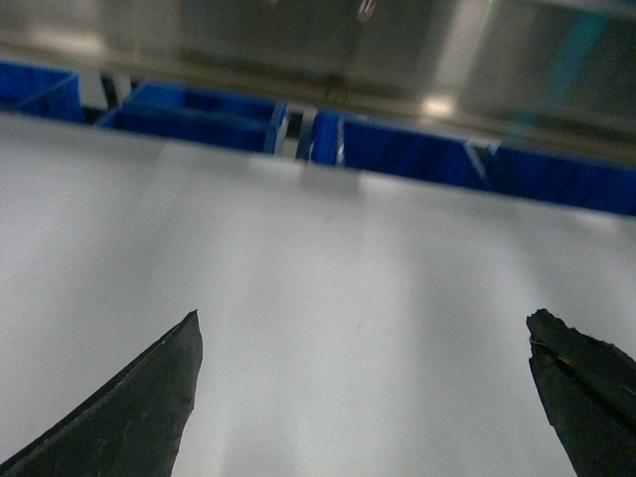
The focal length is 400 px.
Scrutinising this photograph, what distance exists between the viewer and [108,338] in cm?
24.3

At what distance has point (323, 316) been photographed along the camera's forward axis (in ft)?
0.91

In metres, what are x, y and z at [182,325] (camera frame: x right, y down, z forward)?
(-0.034, 0.018, 0.093)

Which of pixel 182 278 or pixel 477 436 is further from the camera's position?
pixel 182 278

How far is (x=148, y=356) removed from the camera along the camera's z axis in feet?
0.27

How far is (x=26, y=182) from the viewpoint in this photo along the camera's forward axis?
1.027 ft

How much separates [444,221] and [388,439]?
20.5cm

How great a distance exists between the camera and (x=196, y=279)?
28.0 centimetres

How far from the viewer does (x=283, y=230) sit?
0.32 meters

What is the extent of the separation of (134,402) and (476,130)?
1.003 feet

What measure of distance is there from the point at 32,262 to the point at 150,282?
79mm

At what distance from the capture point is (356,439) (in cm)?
22.8

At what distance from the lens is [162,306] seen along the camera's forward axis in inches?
10.35

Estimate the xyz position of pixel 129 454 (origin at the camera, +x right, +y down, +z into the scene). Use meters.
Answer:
(-0.037, 0.038, 0.075)

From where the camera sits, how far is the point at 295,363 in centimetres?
25.2

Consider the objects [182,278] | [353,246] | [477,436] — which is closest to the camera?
[477,436]

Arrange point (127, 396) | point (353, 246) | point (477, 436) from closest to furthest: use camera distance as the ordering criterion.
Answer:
point (127, 396), point (477, 436), point (353, 246)

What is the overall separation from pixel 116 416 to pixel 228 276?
0.710 feet

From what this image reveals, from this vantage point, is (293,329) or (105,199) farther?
(105,199)

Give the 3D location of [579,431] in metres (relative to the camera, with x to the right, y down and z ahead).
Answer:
(0.052, 0.038, 0.082)

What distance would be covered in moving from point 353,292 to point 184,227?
13.9 centimetres

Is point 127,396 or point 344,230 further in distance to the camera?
point 344,230

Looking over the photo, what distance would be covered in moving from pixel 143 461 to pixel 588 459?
89 millimetres
